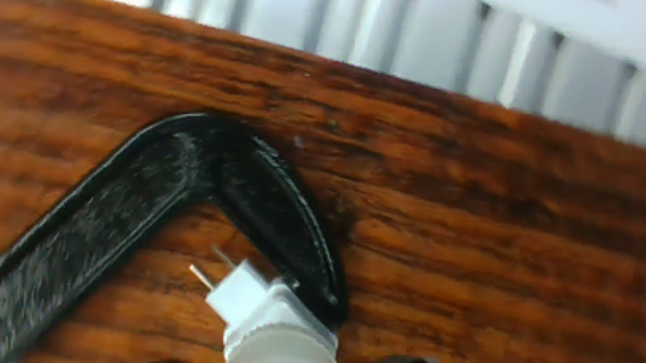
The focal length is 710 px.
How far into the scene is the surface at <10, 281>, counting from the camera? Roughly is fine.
The depth is 35 cm.
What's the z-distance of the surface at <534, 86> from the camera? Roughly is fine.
37 cm, roughly.
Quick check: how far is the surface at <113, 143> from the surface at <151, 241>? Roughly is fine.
It comes to 5 cm.
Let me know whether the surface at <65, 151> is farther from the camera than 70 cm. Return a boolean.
False
